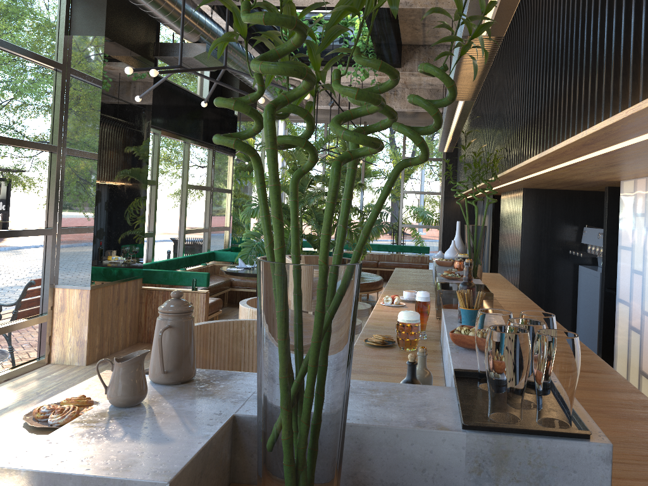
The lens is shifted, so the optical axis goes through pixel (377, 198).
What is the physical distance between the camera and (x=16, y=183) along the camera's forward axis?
16.7ft

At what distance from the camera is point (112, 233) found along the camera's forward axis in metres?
5.91

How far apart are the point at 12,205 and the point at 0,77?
1.13 meters

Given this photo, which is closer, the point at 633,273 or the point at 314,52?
the point at 314,52

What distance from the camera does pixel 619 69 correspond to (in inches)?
85.4

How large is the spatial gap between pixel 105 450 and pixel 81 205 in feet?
16.9

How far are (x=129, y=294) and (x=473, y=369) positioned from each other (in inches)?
218

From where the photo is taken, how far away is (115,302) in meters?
6.02

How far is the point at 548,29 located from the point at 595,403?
238cm

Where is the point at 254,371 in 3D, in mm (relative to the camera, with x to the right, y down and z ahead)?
(-582, 817, 2653)

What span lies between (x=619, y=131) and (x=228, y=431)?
181cm

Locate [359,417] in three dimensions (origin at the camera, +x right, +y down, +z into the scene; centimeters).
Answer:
(-4, 50, 127)

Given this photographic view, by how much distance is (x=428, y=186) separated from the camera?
13.5 meters

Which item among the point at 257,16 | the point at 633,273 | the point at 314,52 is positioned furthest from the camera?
the point at 633,273

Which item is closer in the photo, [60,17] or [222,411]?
[222,411]

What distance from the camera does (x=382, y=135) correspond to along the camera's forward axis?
1364 centimetres

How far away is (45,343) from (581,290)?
19.1ft

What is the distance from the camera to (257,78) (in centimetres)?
115

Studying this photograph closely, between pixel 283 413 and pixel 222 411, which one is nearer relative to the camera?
pixel 283 413

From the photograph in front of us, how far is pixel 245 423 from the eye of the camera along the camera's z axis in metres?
1.25

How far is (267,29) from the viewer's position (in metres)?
8.10

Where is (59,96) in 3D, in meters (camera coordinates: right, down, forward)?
(-3.15, -1.00, 5.56)

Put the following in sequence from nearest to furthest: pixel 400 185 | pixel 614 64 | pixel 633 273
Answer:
pixel 614 64, pixel 633 273, pixel 400 185
